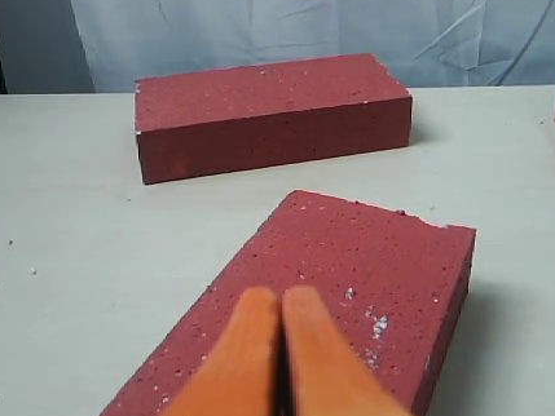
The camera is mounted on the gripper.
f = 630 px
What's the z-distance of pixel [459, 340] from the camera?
about 14.7 in

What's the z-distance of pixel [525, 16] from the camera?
about 26.7 in

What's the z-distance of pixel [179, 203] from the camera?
about 20.1 in

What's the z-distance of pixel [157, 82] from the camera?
about 23.3 in

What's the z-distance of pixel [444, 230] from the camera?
about 15.1 in

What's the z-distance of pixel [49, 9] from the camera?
about 29.8 in

